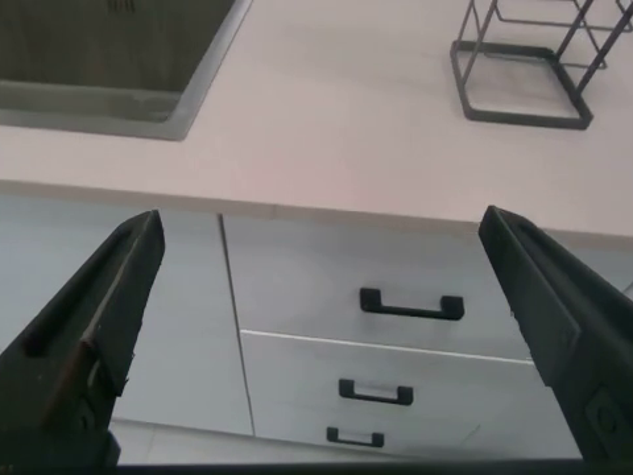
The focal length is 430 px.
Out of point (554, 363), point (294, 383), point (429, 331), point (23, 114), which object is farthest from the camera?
point (294, 383)

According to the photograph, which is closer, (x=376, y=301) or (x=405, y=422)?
(x=376, y=301)

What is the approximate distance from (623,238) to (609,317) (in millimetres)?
271

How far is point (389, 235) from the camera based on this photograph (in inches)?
13.44

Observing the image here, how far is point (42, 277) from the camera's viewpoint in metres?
0.412

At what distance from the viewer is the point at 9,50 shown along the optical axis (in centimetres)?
66.4

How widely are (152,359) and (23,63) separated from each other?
21.02 inches

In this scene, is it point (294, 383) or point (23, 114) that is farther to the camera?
point (294, 383)

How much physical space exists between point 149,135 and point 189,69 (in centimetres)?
38.3

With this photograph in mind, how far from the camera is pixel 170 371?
60.0 cm

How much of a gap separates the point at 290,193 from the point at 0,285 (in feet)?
1.153

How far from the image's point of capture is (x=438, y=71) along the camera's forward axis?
1.446ft

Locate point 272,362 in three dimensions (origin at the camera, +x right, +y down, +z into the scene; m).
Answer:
(-0.058, 0.162, 0.549)

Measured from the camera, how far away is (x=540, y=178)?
1.096ft

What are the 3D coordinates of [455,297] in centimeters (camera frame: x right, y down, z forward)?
(13.0, 5.7, 41.0)

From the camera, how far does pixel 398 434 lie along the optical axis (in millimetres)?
751

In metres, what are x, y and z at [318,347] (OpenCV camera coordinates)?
(0.001, 0.132, 0.509)

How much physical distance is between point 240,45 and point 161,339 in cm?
35.5

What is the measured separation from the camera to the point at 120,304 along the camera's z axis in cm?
9.3

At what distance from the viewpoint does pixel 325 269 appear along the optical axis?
0.384 metres

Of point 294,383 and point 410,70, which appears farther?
point 294,383

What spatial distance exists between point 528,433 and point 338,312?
46.2 centimetres

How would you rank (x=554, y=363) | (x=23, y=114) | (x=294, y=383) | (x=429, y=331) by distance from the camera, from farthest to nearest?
1. (x=294, y=383)
2. (x=429, y=331)
3. (x=23, y=114)
4. (x=554, y=363)
